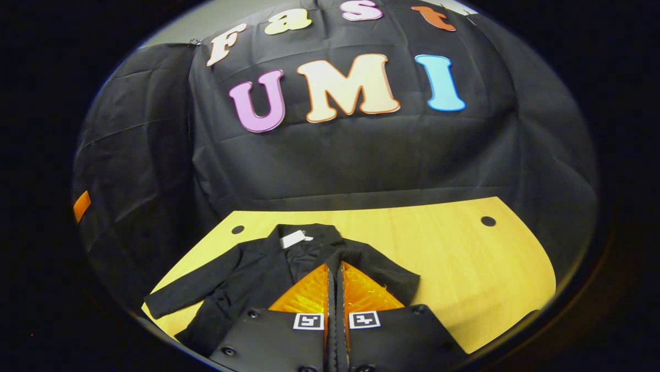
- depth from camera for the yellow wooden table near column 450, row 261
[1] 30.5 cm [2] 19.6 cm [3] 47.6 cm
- 1
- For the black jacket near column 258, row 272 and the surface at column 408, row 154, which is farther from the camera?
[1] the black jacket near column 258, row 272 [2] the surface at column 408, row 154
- 2
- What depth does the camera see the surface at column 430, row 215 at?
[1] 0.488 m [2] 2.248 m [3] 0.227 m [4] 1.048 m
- 1
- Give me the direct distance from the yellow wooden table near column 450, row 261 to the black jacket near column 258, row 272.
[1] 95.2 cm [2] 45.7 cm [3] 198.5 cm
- 2
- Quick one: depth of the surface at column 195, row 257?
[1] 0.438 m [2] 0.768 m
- 1
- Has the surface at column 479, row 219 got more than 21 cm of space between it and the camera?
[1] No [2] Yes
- 2
